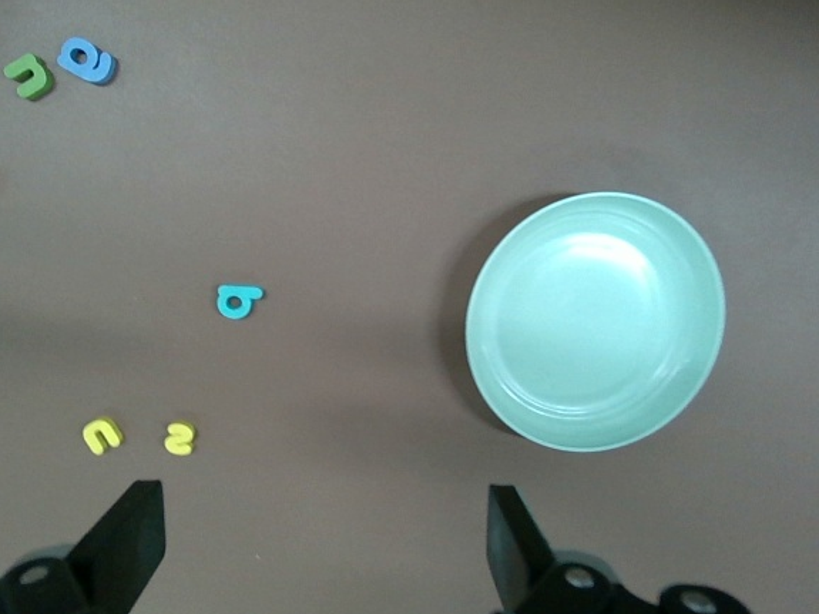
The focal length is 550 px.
For the fingers to point straight at the green plate located at x=596, y=319, how much horizontal and vertical travel is needed?
19.1 centimeters to the right, then 1.0 centimeters up.
